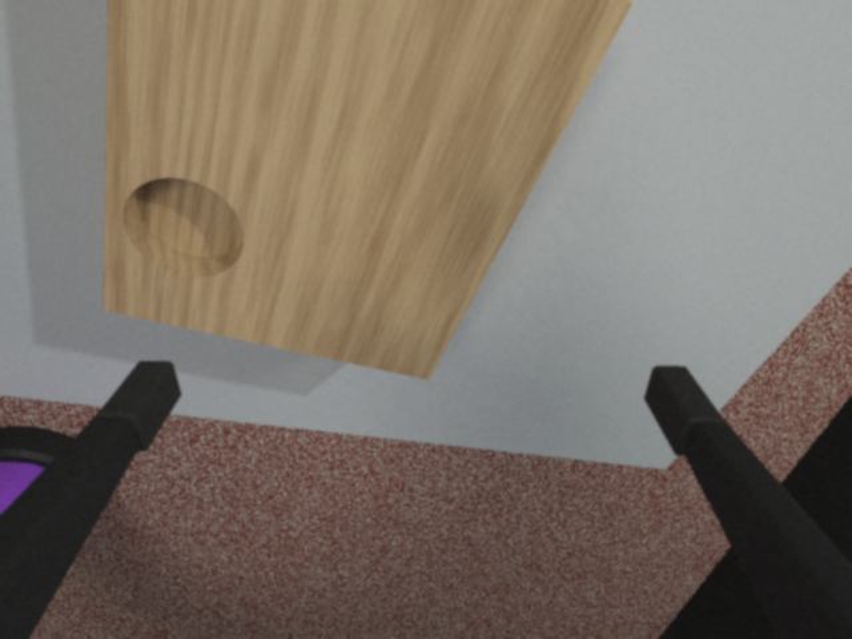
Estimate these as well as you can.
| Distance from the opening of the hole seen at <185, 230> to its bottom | 15 millimeters |
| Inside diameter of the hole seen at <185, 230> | 43 millimeters |
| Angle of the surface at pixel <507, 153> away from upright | 90° |
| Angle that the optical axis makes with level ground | 50° |
